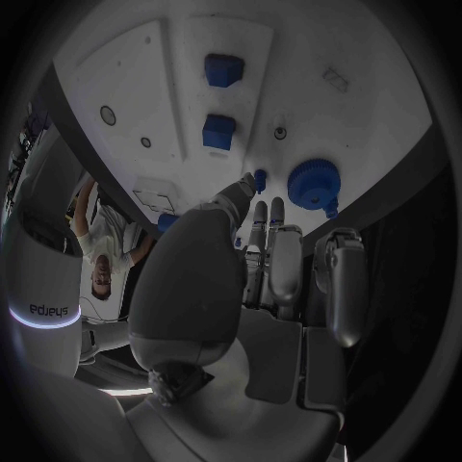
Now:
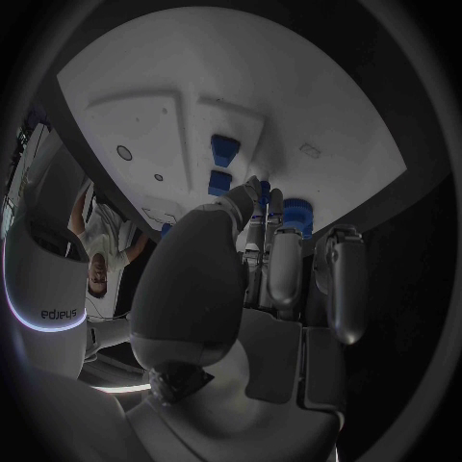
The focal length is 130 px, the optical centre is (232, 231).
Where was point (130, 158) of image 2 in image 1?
[114, 121]
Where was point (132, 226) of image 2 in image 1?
[137, 228]
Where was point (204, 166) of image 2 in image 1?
[197, 107]
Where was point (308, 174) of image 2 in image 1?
[335, 118]
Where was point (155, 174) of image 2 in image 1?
[141, 138]
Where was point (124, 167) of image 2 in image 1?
[109, 137]
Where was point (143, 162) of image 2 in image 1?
[128, 122]
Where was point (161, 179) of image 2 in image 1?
[149, 145]
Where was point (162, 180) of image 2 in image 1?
[150, 146]
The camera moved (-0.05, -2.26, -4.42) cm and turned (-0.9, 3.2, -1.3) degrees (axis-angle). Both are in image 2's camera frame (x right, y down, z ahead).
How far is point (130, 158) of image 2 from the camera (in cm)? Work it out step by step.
Match in image 1: (114, 121)
Lens distortion: too large to triangulate
Depth by eye ≈ 11.5 cm
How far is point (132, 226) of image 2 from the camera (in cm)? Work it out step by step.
Match in image 1: (137, 228)
Lens distortion: too large to triangulate
Depth by eye ≈ 115.5 cm
